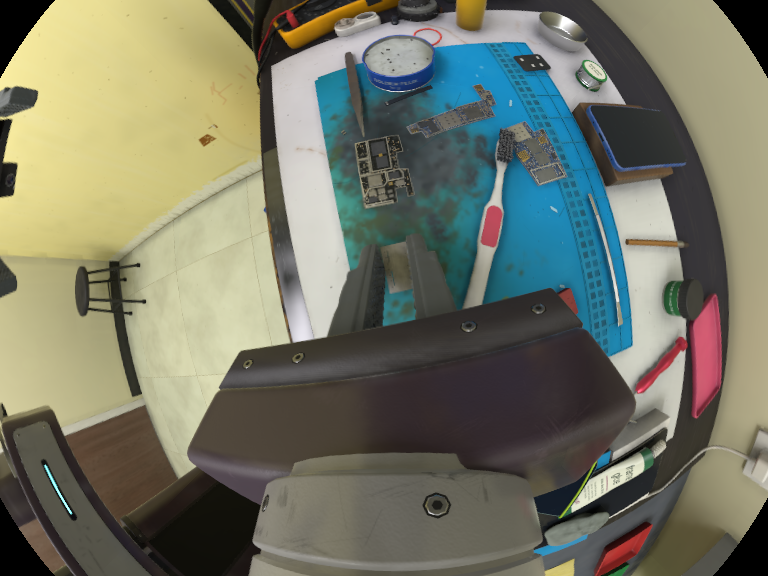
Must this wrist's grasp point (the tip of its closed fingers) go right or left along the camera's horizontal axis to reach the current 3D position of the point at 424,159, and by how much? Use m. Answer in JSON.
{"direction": "right", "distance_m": 0.026}

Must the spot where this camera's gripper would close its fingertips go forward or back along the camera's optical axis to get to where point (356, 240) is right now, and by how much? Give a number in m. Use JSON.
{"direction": "forward", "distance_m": 0.028}

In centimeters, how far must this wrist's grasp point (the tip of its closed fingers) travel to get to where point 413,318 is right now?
5.4

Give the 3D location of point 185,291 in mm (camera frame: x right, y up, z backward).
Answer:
(-1081, -19, -1154)

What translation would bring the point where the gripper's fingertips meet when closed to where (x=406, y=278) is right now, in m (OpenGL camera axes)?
(0.008, -0.016, -0.004)

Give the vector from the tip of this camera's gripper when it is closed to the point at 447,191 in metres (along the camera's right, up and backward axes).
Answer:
(0.043, 0.055, -0.015)

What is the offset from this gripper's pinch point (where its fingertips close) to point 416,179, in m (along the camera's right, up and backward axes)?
(0.019, 0.066, -0.019)

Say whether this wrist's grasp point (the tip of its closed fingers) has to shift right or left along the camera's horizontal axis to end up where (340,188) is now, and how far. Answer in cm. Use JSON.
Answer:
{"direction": "left", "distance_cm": 4.5}

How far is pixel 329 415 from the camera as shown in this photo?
53mm

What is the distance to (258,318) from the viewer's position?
107.1 cm

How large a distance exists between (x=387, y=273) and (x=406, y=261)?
1.6cm

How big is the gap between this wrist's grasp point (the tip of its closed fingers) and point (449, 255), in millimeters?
46

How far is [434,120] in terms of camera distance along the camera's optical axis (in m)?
0.20

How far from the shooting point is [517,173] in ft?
0.62

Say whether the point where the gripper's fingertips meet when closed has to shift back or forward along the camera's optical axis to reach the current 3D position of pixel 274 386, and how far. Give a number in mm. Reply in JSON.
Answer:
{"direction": "back", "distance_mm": 117}

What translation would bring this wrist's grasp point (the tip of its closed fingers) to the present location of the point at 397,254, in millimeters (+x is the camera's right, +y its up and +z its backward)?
(2, 1, -5)

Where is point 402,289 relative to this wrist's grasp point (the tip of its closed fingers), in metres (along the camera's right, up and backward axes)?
(0.005, -0.024, -0.004)

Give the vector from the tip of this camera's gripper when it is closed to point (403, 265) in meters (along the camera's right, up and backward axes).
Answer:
(0.006, -0.007, -0.004)

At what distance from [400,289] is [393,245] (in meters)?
0.03

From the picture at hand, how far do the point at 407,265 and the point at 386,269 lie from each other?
0.051 ft
